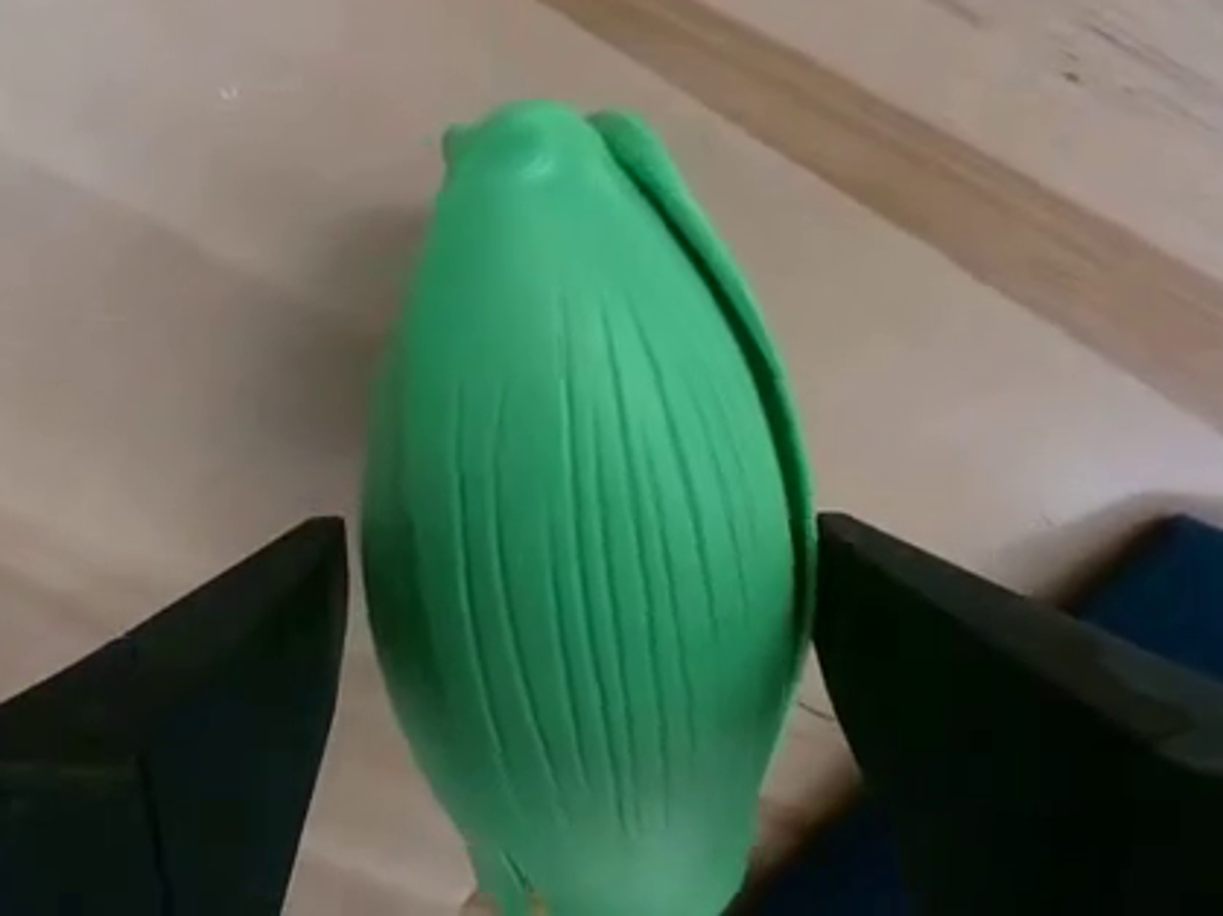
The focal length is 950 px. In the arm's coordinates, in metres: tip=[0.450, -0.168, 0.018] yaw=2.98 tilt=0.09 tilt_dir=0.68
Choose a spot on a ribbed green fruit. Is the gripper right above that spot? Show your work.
Ribbed green fruit: at (591, 520)
Going straight down, the gripper lands at: (588, 555)
Error right in the picture ≈ -0.001 m
Error up in the picture ≈ 0.016 m
Picture right, in the arm's axes = (cos(yaw), sin(yaw)) = (cos(2.98), sin(2.98)) = (-0.987, 0.161)
Picture up, in the arm's axes = (-sin(yaw), cos(yaw)) = (-0.161, -0.987)
Move = error right × picture right + error up × picture up = -0.001 × (-0.987, 0.161) + 0.016 × (-0.161, -0.987) = (-0.002, -0.016) m
New position = tip + move = (0.450, -0.168) + (-0.002, -0.016) = (0.448, -0.184) m
Distance to move = √((-0.002)² + (-0.016)²) = 0.016 m
Lined up (within 0.02 m)? 0.016 < 0.02, so yes
